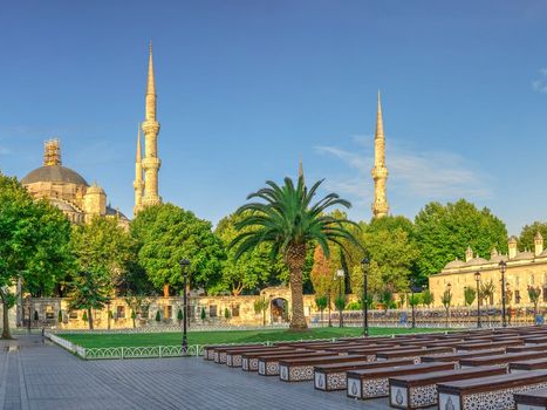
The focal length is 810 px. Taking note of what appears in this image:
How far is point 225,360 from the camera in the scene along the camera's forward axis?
2751 cm

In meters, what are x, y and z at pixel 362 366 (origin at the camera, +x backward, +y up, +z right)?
(-19.01, -3.79, 2.09)

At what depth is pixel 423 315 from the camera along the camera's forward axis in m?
70.5

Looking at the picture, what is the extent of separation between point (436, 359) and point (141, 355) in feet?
49.4

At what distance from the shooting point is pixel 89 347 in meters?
40.2

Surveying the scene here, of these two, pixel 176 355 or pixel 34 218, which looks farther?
pixel 34 218

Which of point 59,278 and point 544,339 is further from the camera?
point 59,278

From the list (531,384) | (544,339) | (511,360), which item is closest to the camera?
(531,384)

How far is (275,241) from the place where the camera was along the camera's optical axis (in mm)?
40942

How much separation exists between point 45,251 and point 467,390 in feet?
148

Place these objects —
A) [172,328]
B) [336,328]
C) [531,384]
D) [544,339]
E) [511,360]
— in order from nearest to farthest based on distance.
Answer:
[531,384], [511,360], [544,339], [336,328], [172,328]

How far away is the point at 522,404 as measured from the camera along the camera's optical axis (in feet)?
42.3

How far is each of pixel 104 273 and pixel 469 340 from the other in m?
47.3

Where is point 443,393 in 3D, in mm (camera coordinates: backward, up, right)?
(-14599, -3390, 3062)

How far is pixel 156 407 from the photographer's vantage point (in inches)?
661

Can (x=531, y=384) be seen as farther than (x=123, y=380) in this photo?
No

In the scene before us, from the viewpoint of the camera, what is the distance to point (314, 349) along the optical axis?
2625 centimetres

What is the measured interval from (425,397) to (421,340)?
16.2 metres

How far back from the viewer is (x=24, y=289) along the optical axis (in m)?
70.1

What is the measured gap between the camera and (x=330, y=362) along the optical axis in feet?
68.2

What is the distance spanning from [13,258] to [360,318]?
108 feet

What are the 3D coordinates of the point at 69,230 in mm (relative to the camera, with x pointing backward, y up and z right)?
(-74411, -2327, -18838)

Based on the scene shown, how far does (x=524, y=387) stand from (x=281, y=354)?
969 centimetres
